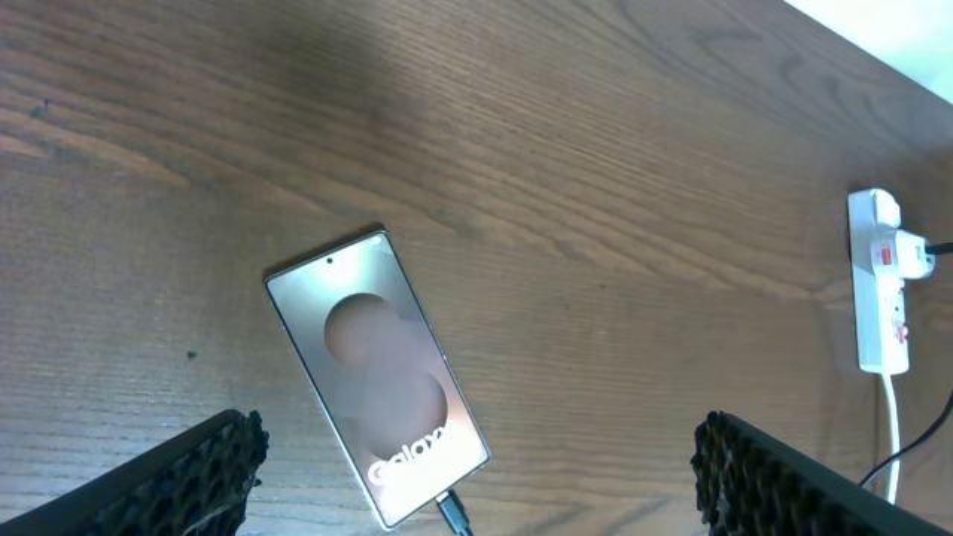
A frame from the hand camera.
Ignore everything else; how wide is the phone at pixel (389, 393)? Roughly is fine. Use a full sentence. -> The true width of the phone at pixel (389, 393) is 8 cm.
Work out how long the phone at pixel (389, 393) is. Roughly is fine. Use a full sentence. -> Tip to tip, the phone at pixel (389, 393) measures about 16 cm.
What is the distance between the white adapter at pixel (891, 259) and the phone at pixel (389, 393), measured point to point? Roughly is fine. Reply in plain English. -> Straight-line distance, the white adapter at pixel (891, 259) to the phone at pixel (389, 393): 54 cm.
